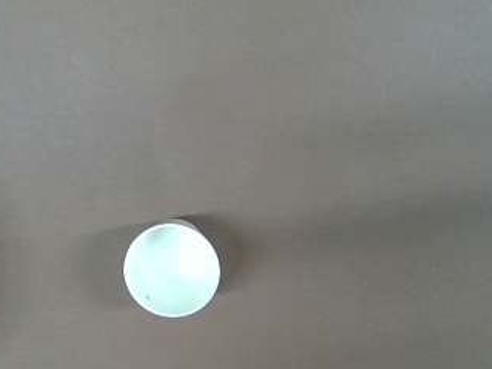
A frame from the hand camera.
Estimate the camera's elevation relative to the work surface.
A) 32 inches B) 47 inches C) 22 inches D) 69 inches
C) 22 inches
